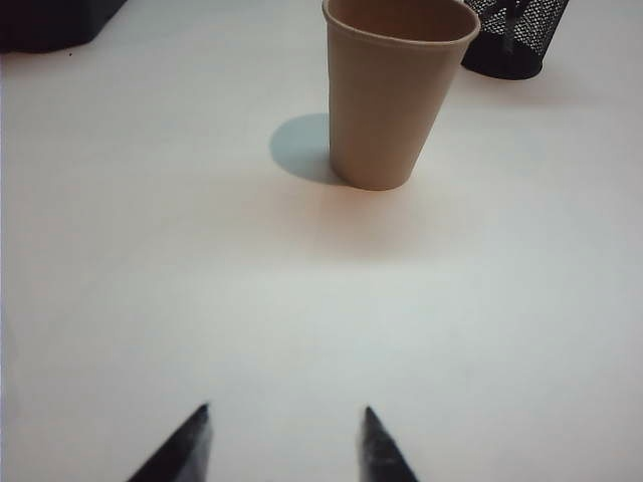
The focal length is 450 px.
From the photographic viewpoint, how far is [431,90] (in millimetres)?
222

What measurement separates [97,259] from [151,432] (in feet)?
0.302

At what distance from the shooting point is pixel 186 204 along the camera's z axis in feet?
0.824

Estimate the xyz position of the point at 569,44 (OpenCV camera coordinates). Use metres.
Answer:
(0.230, -0.190, 0.441)

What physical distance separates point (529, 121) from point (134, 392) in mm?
315

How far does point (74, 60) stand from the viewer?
339 mm

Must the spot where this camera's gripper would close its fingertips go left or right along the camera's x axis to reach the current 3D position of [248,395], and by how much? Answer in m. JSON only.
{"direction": "left", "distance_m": 0.023}

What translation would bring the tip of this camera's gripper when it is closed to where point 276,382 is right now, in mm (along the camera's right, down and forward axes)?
(-13, 20, 93)

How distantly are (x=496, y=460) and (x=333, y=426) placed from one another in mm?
64

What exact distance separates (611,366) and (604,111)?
0.781 ft

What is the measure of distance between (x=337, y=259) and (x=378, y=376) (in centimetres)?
6.5

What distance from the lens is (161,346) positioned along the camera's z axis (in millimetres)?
194

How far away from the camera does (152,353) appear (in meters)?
0.191

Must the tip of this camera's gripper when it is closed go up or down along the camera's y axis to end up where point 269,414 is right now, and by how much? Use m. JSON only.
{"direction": "down", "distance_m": 0.030}

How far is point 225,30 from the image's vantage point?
1.291 ft

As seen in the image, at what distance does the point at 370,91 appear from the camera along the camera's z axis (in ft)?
0.722

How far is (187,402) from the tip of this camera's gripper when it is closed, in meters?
0.100

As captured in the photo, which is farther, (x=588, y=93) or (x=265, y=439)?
(x=588, y=93)

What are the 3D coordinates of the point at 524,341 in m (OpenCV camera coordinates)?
(0.090, 0.046, 0.212)

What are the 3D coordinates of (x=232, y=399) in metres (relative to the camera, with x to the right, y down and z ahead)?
(-0.039, 0.063, 0.182)

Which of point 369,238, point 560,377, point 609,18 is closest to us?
point 560,377

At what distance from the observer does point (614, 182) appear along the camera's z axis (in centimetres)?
30.0

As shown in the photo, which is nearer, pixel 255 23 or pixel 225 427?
pixel 225 427

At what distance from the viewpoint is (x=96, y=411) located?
17.4 cm

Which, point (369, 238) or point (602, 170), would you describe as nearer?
point (369, 238)

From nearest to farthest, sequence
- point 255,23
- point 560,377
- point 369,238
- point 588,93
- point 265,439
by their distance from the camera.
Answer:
point 265,439 → point 560,377 → point 369,238 → point 588,93 → point 255,23

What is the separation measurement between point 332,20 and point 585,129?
0.232 m
